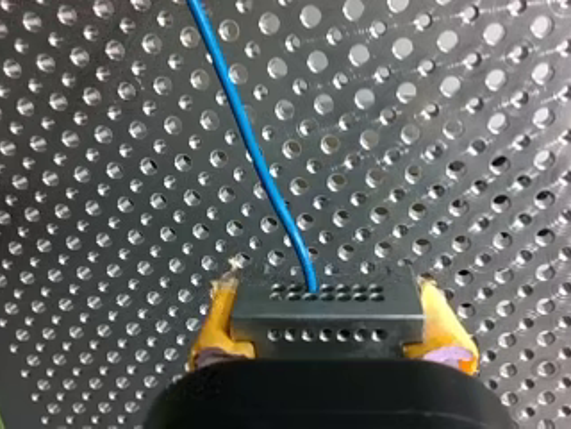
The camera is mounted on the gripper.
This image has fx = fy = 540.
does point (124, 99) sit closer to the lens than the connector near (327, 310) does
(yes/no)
no
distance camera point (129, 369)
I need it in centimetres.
The depth is 35.5 cm.
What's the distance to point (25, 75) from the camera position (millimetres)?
Roughly 292 mm.
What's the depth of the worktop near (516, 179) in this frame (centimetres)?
Around 25.8 cm.
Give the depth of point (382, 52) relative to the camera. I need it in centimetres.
Estimated at 24.9 cm.
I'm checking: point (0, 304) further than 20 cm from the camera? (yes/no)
yes
